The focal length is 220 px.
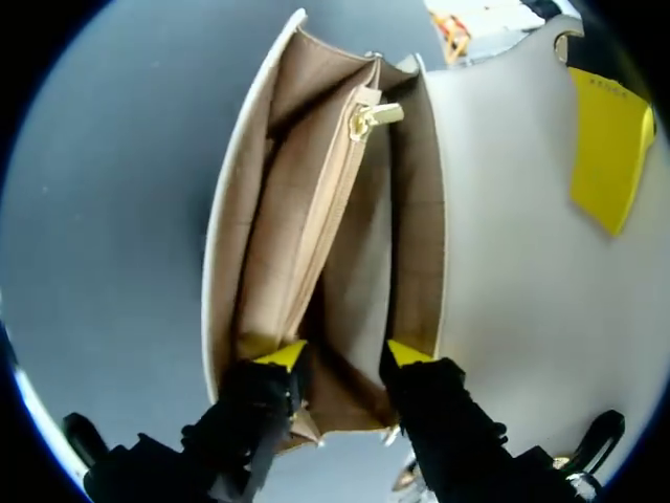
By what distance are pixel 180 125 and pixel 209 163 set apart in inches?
1.67

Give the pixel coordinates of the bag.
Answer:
(315, 210)

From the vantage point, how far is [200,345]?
0.14 m

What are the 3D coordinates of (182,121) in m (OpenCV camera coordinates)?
(-0.119, -0.101, 0.105)

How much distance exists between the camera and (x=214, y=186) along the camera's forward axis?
0.13 metres

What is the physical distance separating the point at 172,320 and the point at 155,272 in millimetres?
37

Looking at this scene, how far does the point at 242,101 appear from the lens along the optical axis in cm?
12.9

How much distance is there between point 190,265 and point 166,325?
0.05 m

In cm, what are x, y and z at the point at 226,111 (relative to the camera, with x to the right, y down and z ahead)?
(-9.1, -11.4, 12.4)

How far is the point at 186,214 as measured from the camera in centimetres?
12.4

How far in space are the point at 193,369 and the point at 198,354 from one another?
1.6cm

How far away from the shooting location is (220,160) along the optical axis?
132 millimetres

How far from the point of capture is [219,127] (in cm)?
12.4

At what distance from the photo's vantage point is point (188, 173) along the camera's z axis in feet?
0.39

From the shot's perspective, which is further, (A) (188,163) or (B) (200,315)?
(B) (200,315)

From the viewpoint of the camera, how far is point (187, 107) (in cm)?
10.4

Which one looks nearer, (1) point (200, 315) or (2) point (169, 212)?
(2) point (169, 212)
